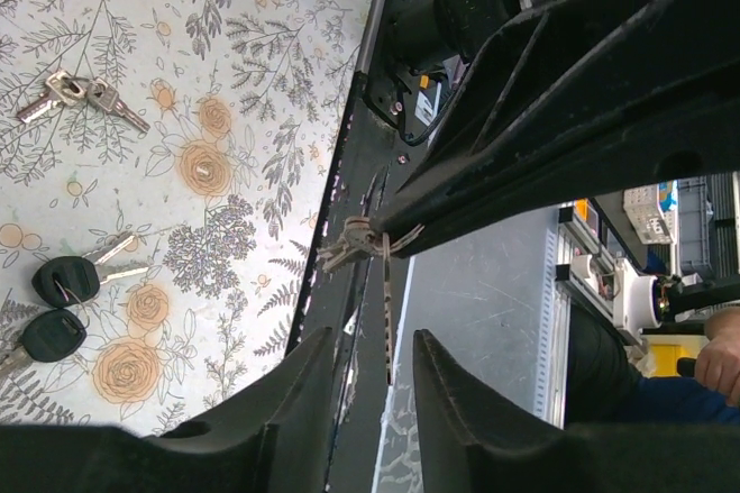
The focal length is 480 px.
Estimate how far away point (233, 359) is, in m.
0.35
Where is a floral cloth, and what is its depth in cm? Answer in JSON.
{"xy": [25, 193], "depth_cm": 26.2}
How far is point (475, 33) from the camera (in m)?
0.44
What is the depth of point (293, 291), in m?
0.40
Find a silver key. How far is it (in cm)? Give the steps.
Pixel: (64, 92)
Opposite edges: (18, 111), (76, 82)
Apparent span = sqrt((76 - 18)**2 + (111 - 82)**2) = 65 px
Physical span ~ 3.6 cm
Distance from the camera = focal length * physical span / apparent span = 480 * 3.6 / 65 = 26.6 cm
